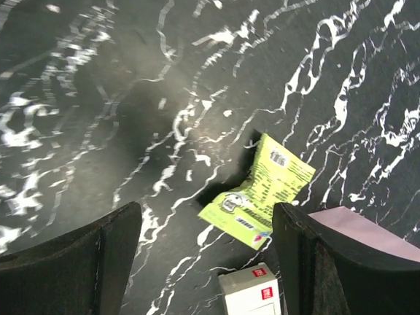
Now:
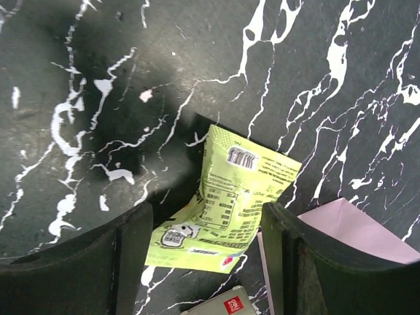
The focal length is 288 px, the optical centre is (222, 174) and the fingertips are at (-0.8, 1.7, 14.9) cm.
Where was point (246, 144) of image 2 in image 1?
[281, 149]
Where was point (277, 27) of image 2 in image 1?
[305, 85]
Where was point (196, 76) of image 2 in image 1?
[257, 106]
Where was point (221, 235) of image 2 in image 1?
[259, 208]
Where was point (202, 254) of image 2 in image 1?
[242, 226]
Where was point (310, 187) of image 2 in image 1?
[320, 192]
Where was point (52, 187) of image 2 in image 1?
[163, 158]
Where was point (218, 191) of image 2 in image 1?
[262, 175]
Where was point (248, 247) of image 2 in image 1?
[272, 231]
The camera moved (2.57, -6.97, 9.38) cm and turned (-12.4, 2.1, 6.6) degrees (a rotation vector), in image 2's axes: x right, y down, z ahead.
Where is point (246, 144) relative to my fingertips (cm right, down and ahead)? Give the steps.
Match in image 1: (281, 149)
Lens distortion: small
Without the rotation = (281, 149) rotated by (12.4, -2.1, -6.6) degrees = (265, 78)
Disparity in y = 78 − 144 = -66 px
Pixels from centre = 78 − 174 = -96 px
Depth = (focal length × move down − pixels from centre × move ahead) / disparity = (288 × (-6.97) − (-96) × 9.38) / (-66) = (-2007.36 − (-900.48)) / (-66) = -1106.88 / (-66) = 16.8 cm
Right of the camera = (x − centre x) × depth / focal length = (246 − 222) × 16.8 / 288 = 1.4 cm
Down from the camera = (y − centre y) × depth / focal length = (144 − 174) × 16.8 / 288 = -1.8 cm
Offset = (right, down, depth) − fingertips = (1.4, -1.8, 16.8) − (-0.8, 1.7, 14.9) = (2.2, -3.5, 1.9) cm
Would the fingertips close on that exact spot? no
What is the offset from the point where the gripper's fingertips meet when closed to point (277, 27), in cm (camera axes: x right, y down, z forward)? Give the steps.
Match in image 1: (305, 85)
Lens distortion: small
Without the rotation = (305, 85) rotated by (12.4, -2.1, -6.6) degrees = (286, 2)
Disparity in y = 2 − 27 = -25 px
Pixels from centre = 2 − 174 = -172 px
Depth = (focal length × move down − pixels from centre × move ahead) / disparity = (288 × (-6.97) − (-172) × 9.38) / (-25) = (-2007.36 − (-1613.36)) / (-25) = -394 / (-25) = 15.8 cm
Right of the camera = (x − centre x) × depth / focal length = (277 − 222) × 15.8 / 288 = 3.0 cm
Down from the camera = (y − centre y) × depth / focal length = (27 − 174) × 15.8 / 288 = -8.1 cm
Offset = (right, down, depth) − fingertips = (3.0, -8.1, 15.8) − (-0.8, 1.7, 14.9) = (3.8, -9.8, 0.9) cm
Would the fingertips close on that exact spot? no
